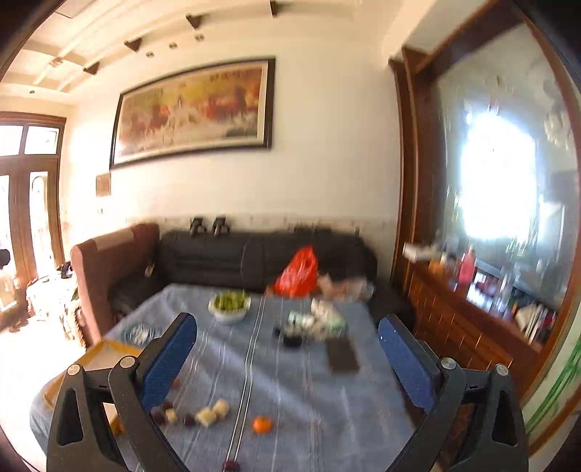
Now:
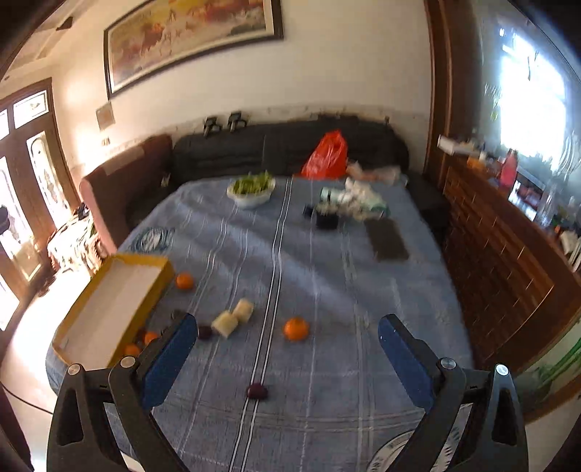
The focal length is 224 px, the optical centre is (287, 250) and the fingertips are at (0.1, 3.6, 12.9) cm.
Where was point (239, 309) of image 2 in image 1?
[218, 407]
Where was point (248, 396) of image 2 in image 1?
[225, 468]
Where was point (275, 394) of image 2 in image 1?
[245, 468]
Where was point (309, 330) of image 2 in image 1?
[273, 426]
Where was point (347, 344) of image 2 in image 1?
[303, 437]
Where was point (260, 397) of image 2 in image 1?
[234, 469]
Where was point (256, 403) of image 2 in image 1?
out of view
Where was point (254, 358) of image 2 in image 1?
[228, 444]
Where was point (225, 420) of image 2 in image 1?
out of view
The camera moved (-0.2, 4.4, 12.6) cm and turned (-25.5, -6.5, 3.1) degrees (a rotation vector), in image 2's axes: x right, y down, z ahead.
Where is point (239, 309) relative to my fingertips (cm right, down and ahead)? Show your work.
In image 1: (218, 407)
Lens distortion: too large to triangulate
Depth by eye ≈ 35.4 cm
Right of the camera ≈ -7.8 cm
Down from the camera ≈ 9.8 cm
Offset = (right, down, depth) − fingertips = (-7.8, 9.8, 35.4) − (0.1, 3.6, 12.9) = (-7.9, 6.2, 22.5) cm
Between the fingers? no
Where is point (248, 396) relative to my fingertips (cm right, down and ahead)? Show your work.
In image 1: (225, 468)
Lens distortion: too large to triangulate
Depth by eye ≈ 25.4 cm
Right of the camera ≈ -5.2 cm
Down from the camera ≈ 19.9 cm
Offset = (right, down, depth) − fingertips = (-5.2, 19.9, 25.4) − (0.1, 3.6, 12.9) = (-5.3, 16.3, 12.5) cm
Between the fingers? no
